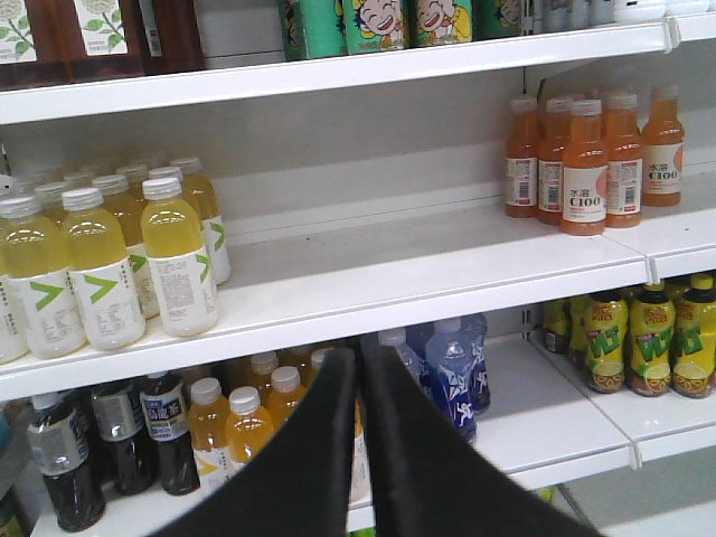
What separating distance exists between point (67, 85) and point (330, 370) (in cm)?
56.3

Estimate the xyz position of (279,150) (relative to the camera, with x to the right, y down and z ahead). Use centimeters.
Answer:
(-12.7, -16.8, 92.5)

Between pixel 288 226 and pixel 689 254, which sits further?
pixel 288 226

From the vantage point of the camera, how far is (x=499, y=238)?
0.863 metres

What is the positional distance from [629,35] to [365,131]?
16.85 inches

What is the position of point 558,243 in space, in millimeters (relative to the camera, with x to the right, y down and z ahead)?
(300, -12, 822)

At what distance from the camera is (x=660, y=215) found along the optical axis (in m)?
0.890

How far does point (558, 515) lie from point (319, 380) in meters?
0.048

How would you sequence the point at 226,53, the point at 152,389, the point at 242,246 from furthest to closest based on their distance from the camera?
1. the point at 242,246
2. the point at 226,53
3. the point at 152,389

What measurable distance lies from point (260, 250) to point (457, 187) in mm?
373

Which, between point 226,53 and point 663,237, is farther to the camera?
point 226,53

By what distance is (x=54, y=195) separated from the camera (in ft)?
2.125

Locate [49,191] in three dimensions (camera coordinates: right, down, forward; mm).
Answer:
(-353, -69, 648)

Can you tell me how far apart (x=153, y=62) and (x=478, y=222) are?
1.825 feet

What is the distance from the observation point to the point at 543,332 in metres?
1.089

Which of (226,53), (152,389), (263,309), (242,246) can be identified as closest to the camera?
(263,309)

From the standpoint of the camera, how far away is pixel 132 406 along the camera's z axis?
2.646 feet

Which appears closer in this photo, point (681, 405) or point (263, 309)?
point (263, 309)

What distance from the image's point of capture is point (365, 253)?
86.9cm

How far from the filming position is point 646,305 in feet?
2.903

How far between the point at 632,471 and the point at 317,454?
4.105ft

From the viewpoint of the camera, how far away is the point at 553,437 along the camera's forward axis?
0.868m

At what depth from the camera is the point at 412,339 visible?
870 mm
